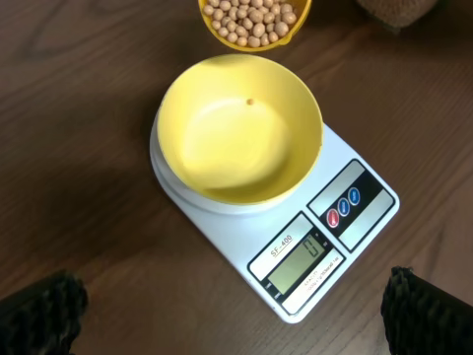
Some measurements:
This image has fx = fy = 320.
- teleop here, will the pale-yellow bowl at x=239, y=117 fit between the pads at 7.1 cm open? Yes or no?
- no
